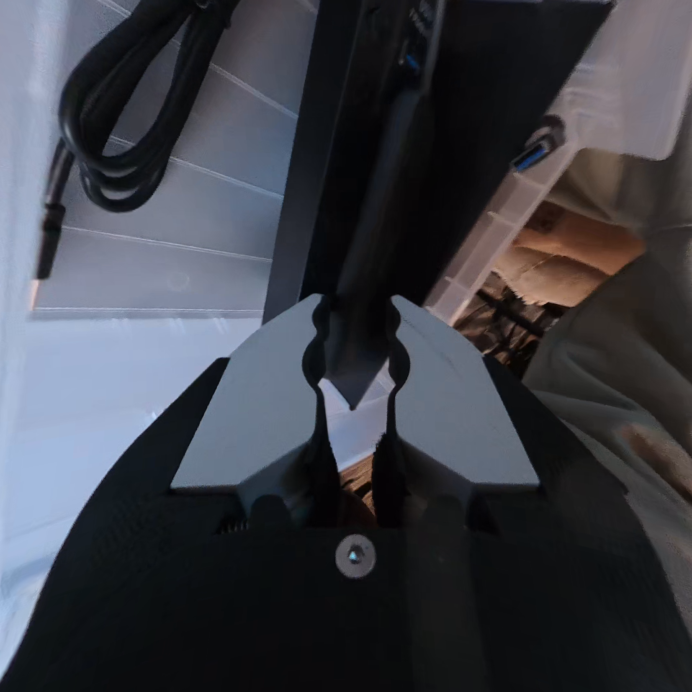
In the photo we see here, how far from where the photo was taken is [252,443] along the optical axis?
0.239 feet

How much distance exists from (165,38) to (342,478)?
175mm

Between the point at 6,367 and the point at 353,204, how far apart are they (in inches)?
5.28

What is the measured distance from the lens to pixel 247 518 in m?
0.068

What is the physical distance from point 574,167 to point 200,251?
1.165 feet

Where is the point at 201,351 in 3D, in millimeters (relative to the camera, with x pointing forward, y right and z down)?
(199, -83, 2)

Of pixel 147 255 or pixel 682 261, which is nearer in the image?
pixel 147 255

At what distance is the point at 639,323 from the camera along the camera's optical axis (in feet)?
0.840

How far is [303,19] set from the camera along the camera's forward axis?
0.388ft

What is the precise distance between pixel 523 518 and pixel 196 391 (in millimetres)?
75

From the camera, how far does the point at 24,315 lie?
13.2 cm

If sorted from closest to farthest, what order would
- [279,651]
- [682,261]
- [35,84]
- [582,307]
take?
[279,651] < [35,84] < [682,261] < [582,307]

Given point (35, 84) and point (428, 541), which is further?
point (35, 84)

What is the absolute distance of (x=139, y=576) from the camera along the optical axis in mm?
54

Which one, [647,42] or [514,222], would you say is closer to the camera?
[647,42]

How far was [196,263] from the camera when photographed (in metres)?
0.159

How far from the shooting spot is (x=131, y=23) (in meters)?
0.090

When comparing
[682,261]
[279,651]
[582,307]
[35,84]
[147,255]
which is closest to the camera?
[279,651]

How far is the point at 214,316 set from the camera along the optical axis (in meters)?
0.189

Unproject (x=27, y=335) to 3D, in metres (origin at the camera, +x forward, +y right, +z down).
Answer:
(0.137, -0.125, -0.005)

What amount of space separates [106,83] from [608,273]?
1.777 ft

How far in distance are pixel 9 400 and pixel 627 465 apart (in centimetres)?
32.1

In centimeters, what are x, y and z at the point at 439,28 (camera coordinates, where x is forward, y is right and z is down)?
(10.4, 3.1, -10.6)
